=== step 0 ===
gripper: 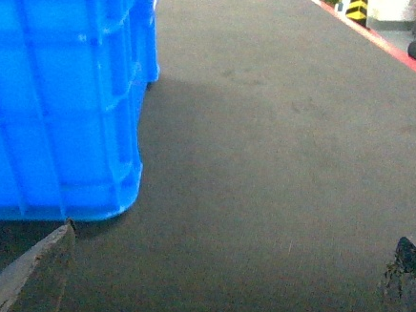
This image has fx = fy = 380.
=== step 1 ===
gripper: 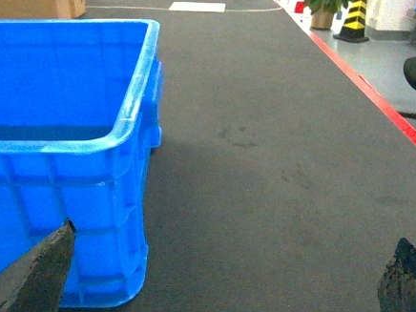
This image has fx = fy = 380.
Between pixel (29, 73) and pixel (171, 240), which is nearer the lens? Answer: pixel (171, 240)
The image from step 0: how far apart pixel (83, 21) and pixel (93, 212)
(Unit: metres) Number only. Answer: 0.138
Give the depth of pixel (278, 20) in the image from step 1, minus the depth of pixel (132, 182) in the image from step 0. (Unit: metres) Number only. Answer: 1.002
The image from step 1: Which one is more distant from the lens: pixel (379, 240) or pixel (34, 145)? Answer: pixel (379, 240)
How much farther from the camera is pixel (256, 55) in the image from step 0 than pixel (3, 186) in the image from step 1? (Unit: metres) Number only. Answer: 0.404
